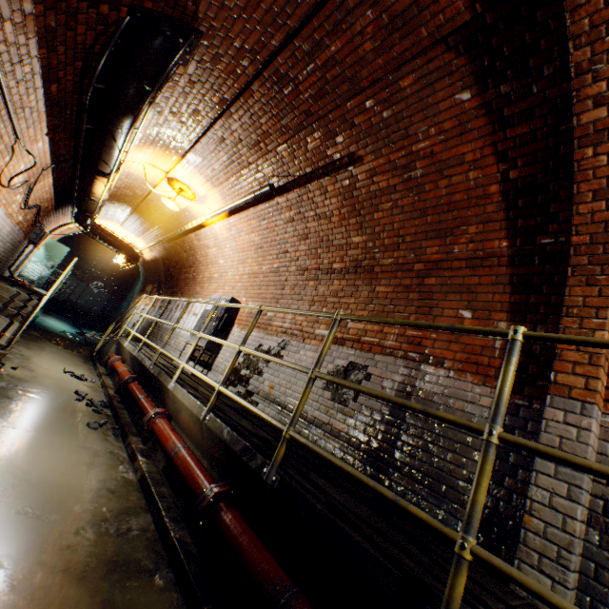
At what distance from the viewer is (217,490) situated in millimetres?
2430

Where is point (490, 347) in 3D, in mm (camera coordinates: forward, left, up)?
(2883, -1761, -410)

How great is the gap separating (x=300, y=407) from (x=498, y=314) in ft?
7.01

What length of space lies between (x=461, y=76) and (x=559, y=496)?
11.5 ft

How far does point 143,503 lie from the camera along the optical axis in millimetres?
2912

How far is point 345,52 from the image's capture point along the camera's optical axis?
310cm

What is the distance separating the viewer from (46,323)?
1184 cm

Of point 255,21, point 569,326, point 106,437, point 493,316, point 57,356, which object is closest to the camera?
point 569,326

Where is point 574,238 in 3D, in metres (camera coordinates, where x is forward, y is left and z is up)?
(2.46, -2.18, 0.53)

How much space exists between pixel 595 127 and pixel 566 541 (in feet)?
9.40

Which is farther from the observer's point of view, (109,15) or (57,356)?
(57,356)

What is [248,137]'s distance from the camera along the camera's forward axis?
4.80m

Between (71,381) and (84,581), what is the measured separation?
5039 millimetres

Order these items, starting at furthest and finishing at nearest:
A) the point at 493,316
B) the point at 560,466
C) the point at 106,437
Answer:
the point at 106,437 > the point at 493,316 > the point at 560,466

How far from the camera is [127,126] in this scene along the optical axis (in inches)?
157

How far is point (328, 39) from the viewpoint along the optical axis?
306 cm

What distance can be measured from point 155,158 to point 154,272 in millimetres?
9195

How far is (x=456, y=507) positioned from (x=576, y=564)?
2.49ft

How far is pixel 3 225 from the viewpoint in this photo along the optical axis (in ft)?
21.5

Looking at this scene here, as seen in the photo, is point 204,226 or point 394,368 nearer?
point 394,368

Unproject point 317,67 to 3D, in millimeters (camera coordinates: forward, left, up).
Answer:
(3352, -141, 2613)

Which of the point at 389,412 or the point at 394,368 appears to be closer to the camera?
the point at 389,412

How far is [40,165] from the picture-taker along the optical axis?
18.5ft
